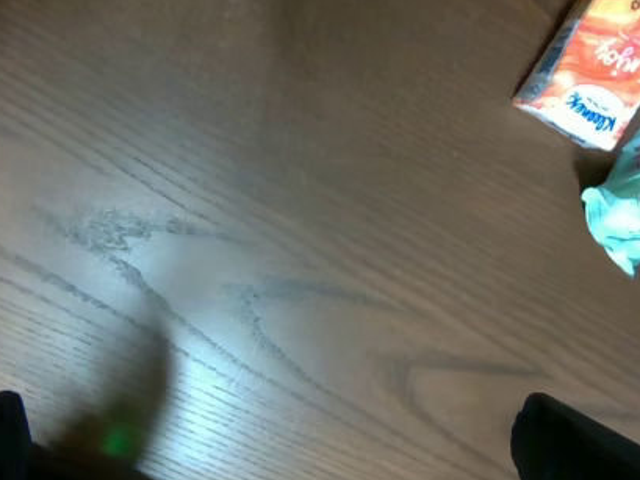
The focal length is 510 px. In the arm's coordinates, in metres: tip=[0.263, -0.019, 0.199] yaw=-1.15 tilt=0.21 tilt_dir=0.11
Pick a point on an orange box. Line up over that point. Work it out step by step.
Orange box: pixel (622, 32)
Where the gripper would land: (245, 205)
Gap right in the image ≈ 0.188 m
Gap up in the image ≈ 0.094 m
Image right, in the arm's axes = (cos(yaw), sin(yaw)) = (cos(-1.15), sin(-1.15)) = (0.408, -0.913)
Image up, in the arm's axes = (-sin(yaw), cos(yaw)) = (0.913, 0.408)
Move = gap right · image right + gap up · image up = 0.188 · (0.408, -0.913) + 0.094 · (0.913, 0.408) = (0.163, -0.133) m
Target = tip + move = (0.263, -0.019) + (0.163, -0.133) = (0.426, -0.152) m
Length of the move = √(0.163² + (-0.133)²) = 0.210 m
Already lined up (within 0.02 m)? 0.210 ≥ 0.02, so no
